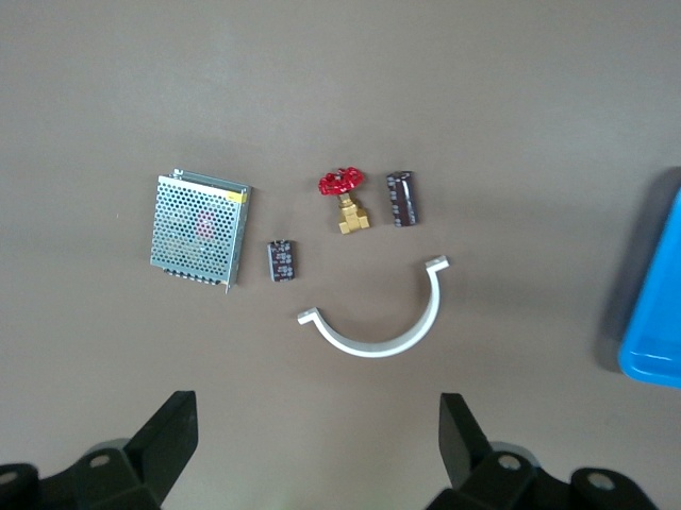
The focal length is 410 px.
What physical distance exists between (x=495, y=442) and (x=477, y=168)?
1.250ft

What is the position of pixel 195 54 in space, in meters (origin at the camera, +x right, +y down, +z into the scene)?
(-0.170, -0.235, 0.469)

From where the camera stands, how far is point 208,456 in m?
0.611

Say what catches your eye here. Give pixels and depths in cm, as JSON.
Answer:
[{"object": "electrolytic capacitor", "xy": [403, 200], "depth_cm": 47.3}]

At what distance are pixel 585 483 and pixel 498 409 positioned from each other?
51.8 centimetres

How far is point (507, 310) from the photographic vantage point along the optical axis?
1.727 feet

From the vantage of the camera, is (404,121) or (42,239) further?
(42,239)

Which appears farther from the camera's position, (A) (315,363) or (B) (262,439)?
(B) (262,439)

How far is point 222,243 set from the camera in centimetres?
49.1

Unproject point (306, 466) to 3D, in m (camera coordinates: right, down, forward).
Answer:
(-0.055, 0.307, 0.605)

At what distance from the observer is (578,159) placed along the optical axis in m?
0.474

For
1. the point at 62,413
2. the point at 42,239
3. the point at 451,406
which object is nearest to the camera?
the point at 451,406

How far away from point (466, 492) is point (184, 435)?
9.7cm

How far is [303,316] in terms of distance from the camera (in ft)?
1.731

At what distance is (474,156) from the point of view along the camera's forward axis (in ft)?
1.577

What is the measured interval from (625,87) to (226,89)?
44.9 centimetres

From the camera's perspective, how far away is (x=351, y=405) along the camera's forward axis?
1.886ft

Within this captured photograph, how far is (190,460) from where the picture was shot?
0.615 m
